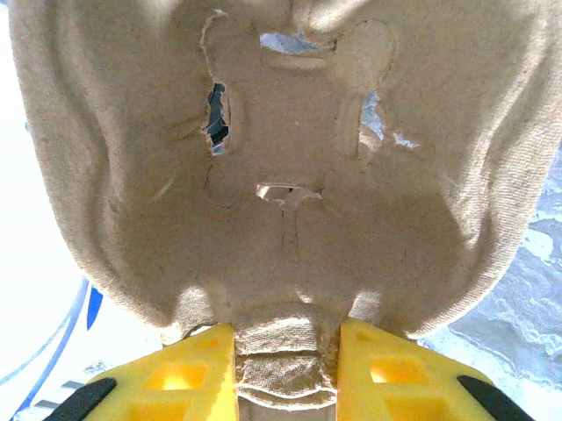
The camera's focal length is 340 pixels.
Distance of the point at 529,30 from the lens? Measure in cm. 6.2cm or so.
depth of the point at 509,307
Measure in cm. Around 29.5cm.
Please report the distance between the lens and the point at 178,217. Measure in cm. It's roughly 9.3cm from the lens.
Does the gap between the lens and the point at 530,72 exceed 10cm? nope
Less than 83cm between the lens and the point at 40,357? yep
